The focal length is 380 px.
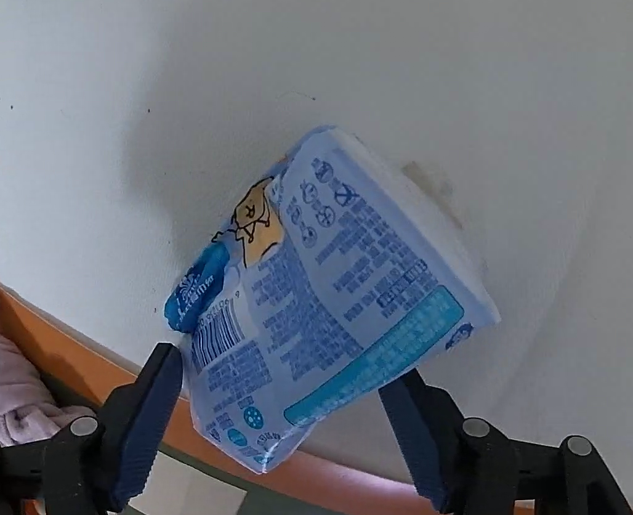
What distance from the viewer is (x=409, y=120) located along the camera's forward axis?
0.324 feet

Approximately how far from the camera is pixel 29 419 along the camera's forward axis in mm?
119

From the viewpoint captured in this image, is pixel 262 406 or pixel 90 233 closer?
pixel 262 406

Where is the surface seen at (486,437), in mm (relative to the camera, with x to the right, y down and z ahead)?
(39, 40, 72)

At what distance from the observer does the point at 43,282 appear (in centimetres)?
13.2

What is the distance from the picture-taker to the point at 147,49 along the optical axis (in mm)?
102

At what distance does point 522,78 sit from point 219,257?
0.340ft

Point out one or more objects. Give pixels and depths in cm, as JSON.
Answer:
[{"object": "white tabletop", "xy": [281, 18], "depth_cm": 9.5}, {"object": "light blue plastic tissue pack", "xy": [324, 303], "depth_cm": 8.0}]

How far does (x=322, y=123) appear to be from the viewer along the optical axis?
0.336ft

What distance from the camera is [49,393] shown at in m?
0.14

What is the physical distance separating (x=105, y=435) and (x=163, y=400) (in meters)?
0.03

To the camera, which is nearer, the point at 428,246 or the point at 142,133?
the point at 428,246

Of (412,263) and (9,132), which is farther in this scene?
(9,132)

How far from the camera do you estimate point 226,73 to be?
10.2 cm

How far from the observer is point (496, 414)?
0.12m

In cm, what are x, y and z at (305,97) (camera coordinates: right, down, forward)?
(-0.2, -4.5, 10.1)

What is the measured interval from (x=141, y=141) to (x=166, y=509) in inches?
7.22

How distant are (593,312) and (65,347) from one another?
21.0 cm
